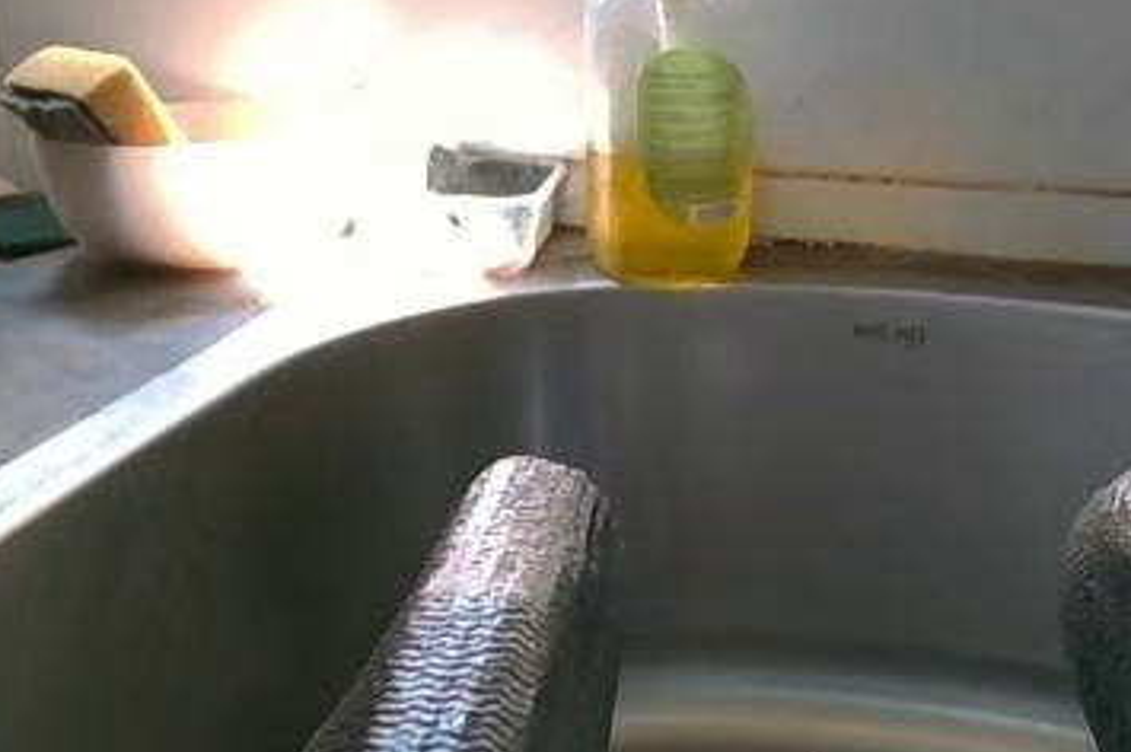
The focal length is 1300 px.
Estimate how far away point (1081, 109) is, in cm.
55.7
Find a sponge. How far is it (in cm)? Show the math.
Pixel: (71, 94)
Endpoints: (91, 142), (95, 53)
Size in pixels = √((95 − 91)² + (142 − 53)²) = 89 px
Actual size ≈ 3.6 cm
Depth = focal length × actual size ÷ size in pixels = 1300 × 3.6 ÷ 89 = 52.6 cm
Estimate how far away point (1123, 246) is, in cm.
57.4
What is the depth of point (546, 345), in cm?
53.3
